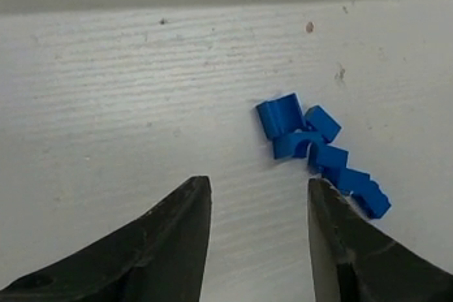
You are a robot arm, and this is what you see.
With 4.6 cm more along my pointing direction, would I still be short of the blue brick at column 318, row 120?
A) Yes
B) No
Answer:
A
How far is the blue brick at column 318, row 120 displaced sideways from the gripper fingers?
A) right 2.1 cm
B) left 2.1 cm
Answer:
A
